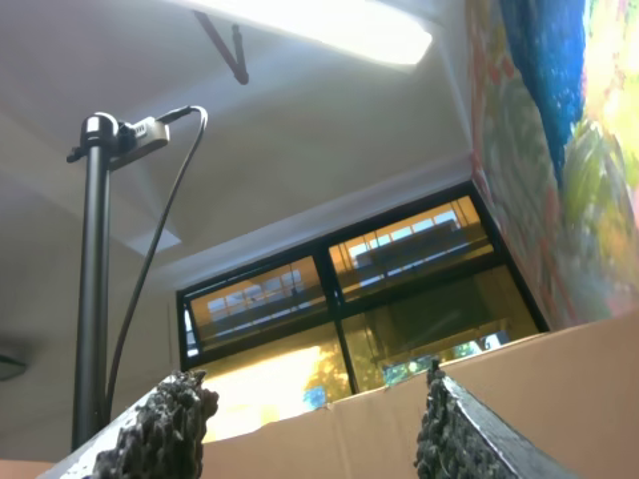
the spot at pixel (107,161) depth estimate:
0.38 m
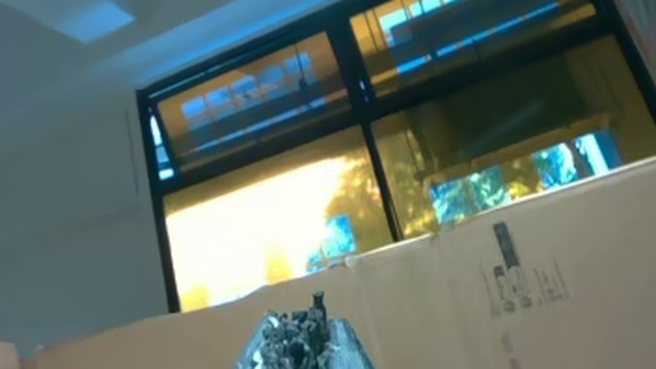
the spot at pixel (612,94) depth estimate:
2.60 m
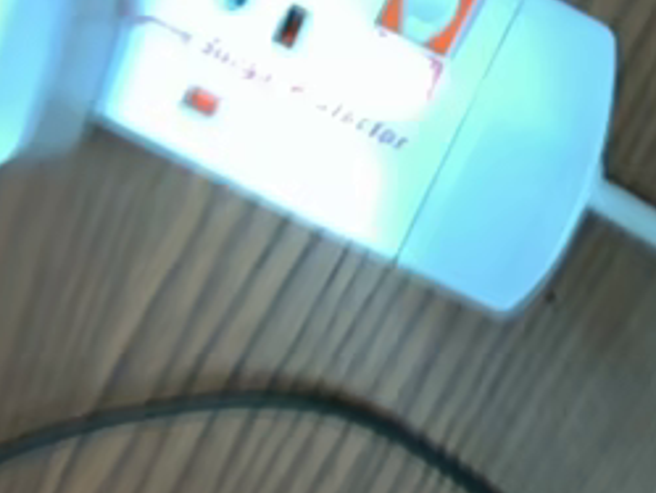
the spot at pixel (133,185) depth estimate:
0.22 m
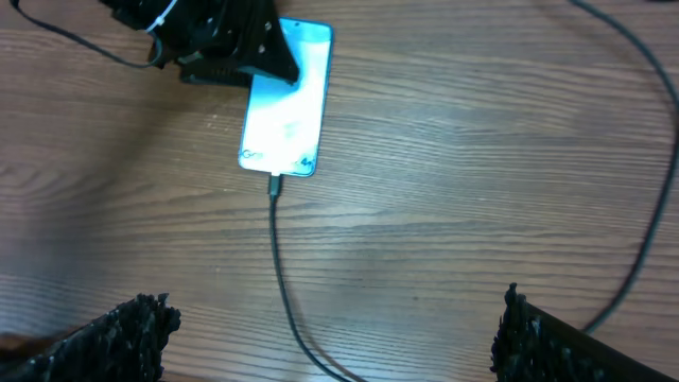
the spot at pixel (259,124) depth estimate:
0.35 m
